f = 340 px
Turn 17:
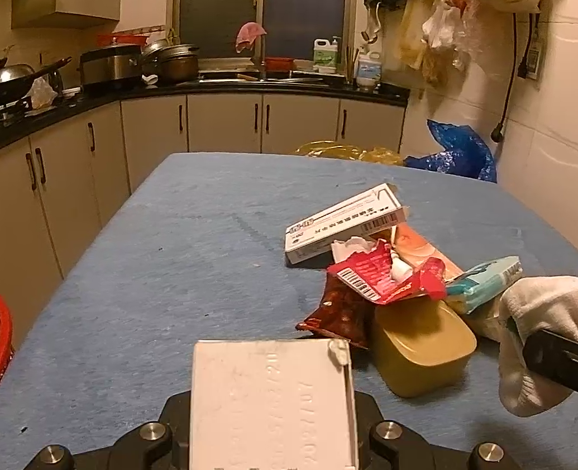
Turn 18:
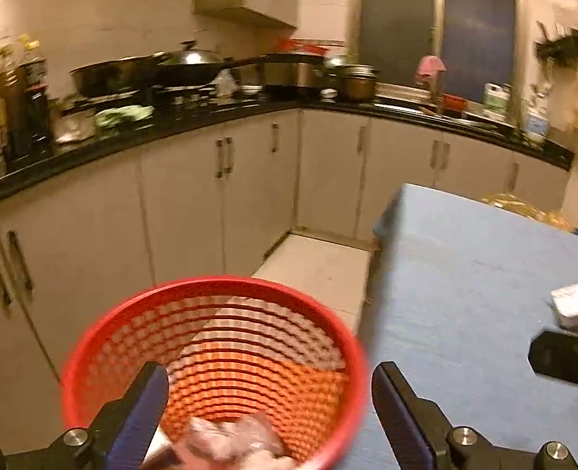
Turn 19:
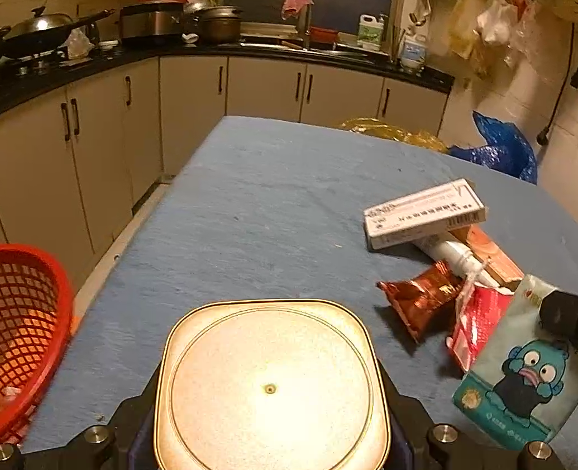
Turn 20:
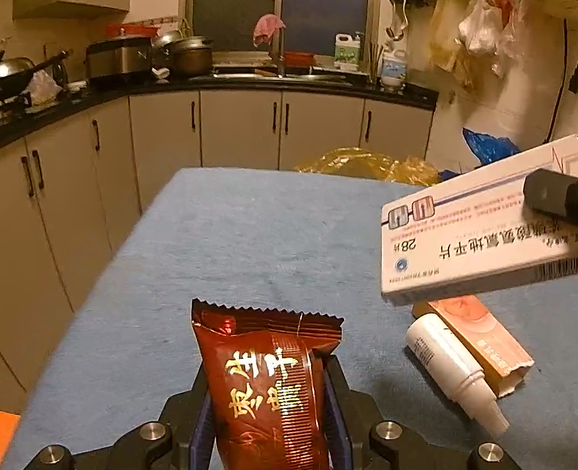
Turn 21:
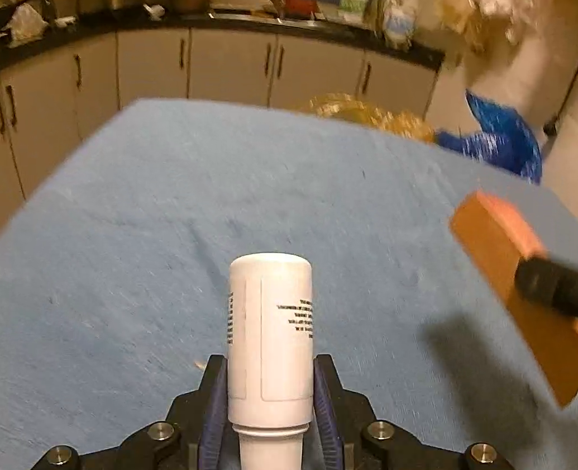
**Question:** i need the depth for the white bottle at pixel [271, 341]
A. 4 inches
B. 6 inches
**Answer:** A

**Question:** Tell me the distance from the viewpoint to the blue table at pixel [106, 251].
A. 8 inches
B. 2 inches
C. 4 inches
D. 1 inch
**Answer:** A

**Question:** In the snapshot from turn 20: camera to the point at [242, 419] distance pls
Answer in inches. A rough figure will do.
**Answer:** 3 inches

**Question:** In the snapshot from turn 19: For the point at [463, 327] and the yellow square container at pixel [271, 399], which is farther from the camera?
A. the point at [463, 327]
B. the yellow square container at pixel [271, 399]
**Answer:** A

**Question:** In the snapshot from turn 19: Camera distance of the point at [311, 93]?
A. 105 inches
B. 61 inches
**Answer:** B

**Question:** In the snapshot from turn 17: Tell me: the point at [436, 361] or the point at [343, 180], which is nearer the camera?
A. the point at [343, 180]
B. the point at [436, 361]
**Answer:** B

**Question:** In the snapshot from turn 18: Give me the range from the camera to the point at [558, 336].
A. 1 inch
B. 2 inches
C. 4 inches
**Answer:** C

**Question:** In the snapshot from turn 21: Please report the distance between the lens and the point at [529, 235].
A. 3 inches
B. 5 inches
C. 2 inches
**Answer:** B

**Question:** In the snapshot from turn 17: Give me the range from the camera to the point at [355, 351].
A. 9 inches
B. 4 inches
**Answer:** A

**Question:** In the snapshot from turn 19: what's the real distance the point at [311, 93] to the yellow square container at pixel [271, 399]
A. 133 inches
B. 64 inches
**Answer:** B

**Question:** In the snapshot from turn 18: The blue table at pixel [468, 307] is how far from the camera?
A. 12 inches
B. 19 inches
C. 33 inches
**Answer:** A

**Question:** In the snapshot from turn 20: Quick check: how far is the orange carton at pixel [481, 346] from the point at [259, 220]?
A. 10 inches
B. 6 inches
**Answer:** A

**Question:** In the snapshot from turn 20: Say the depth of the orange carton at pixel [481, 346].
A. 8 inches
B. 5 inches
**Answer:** A

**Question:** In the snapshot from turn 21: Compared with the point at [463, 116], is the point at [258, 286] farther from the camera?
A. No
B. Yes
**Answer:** A

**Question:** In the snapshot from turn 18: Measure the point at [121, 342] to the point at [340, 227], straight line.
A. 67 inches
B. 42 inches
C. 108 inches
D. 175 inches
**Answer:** A

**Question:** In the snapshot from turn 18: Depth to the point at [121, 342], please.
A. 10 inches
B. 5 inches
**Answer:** A

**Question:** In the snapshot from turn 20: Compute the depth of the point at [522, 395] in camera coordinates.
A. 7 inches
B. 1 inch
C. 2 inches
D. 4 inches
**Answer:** A

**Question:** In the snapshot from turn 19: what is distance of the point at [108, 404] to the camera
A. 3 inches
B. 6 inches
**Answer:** B

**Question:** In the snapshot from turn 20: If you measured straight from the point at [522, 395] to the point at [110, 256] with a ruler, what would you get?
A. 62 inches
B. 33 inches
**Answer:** A

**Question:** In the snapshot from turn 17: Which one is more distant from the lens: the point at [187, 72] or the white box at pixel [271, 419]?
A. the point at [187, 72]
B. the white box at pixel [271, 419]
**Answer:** A

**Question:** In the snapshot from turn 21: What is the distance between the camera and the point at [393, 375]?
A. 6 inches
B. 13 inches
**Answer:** A

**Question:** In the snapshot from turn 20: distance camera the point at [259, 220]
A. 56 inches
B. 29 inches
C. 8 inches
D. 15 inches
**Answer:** D

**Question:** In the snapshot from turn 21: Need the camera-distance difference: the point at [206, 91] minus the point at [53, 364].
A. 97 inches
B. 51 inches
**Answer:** B

